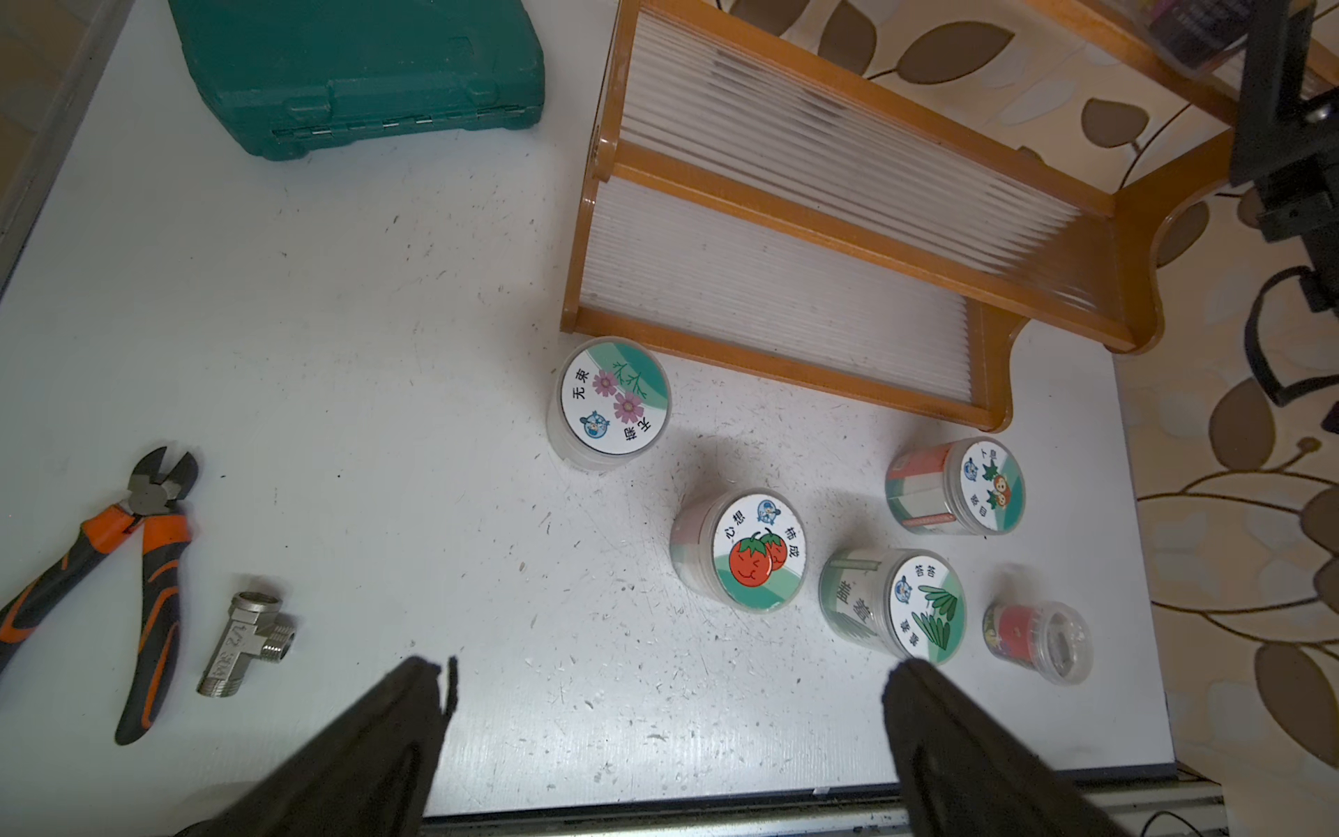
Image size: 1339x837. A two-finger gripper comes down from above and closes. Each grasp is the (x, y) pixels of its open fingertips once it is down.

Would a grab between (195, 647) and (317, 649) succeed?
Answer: Yes

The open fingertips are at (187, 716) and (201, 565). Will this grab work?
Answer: No

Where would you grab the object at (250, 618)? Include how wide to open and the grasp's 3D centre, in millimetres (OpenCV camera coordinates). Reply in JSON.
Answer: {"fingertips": [[206, 638], [310, 650]], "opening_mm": 57, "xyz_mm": [-262, 136, 300]}

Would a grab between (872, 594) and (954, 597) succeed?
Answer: No

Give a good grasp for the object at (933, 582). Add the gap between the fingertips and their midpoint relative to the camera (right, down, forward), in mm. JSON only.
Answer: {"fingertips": [[895, 654], [899, 537]], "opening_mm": 90, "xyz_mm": [197, 142, 401]}

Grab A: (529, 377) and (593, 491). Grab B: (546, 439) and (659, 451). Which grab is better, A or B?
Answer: B

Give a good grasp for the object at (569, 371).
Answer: [[547, 383], [646, 458]]

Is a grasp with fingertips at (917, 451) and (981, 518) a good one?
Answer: No

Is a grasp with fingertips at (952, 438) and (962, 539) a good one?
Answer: Yes

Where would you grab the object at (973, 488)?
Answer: [[954, 438], [966, 539]]

